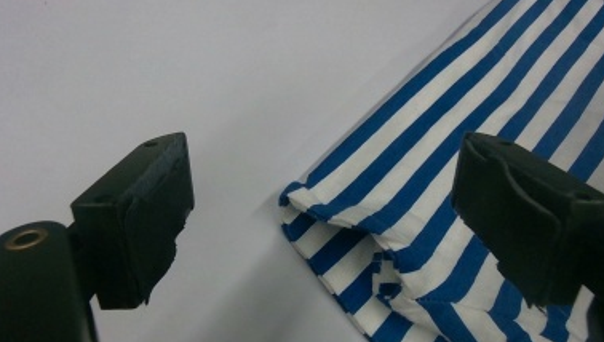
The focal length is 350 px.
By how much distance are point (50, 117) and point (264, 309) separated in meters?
0.137

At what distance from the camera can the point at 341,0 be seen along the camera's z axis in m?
0.234

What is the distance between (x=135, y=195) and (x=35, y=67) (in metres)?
0.160

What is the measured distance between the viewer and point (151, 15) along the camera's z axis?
0.206m

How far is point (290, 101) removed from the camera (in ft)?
0.618

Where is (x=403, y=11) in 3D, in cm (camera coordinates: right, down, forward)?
(7.0, -10.9, 23.6)

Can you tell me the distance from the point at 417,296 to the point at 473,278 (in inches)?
1.13

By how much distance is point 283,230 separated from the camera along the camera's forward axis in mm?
154

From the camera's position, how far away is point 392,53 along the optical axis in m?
0.215

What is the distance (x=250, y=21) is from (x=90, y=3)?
9.6cm

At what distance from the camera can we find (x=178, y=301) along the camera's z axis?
0.136m

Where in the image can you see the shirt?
(406, 205)

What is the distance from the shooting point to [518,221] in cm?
7.5

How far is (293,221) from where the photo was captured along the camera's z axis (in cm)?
15.3

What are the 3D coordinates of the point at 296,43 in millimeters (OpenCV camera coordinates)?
(-3, -77, 209)

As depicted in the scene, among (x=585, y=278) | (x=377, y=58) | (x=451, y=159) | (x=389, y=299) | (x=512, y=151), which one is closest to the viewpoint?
(x=585, y=278)

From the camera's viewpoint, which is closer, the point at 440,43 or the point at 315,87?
the point at 315,87

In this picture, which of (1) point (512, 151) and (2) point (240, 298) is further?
(2) point (240, 298)
